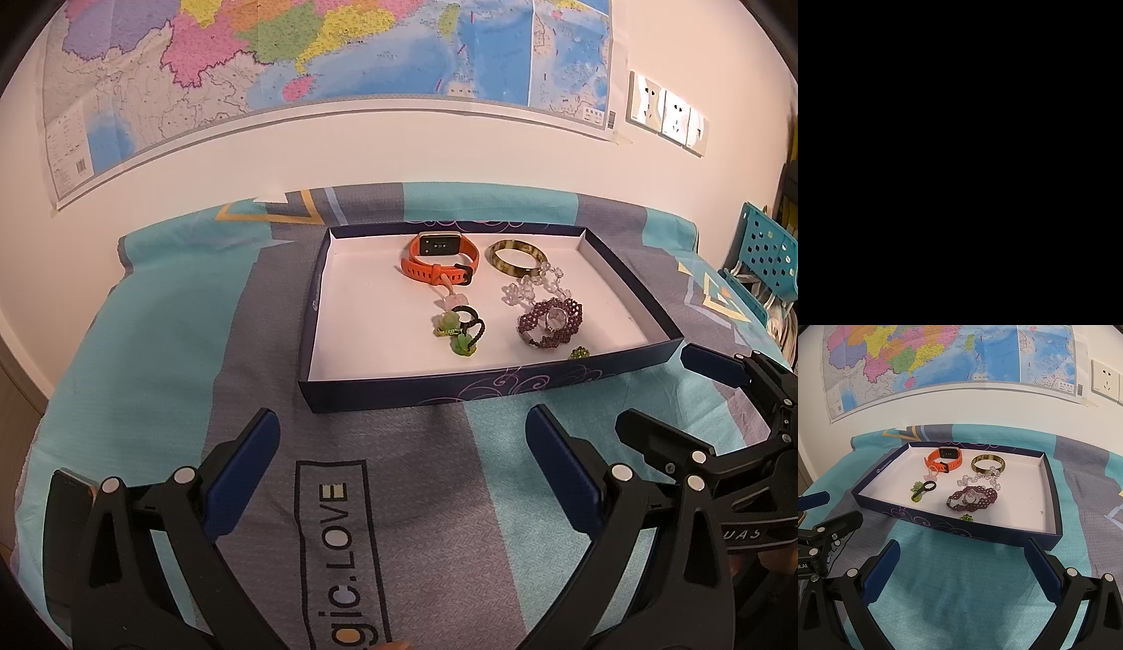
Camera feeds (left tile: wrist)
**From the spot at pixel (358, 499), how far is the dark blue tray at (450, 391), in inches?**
Around 3.1 inches.

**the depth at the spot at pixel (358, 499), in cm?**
Around 13.9 centimeters.

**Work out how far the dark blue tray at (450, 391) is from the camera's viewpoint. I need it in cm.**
Around 17.2 centimeters.

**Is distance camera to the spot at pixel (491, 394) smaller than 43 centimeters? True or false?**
True.

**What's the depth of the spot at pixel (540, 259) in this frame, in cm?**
Around 29.9 centimeters.

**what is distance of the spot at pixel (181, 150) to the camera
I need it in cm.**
Around 27.2 centimeters.

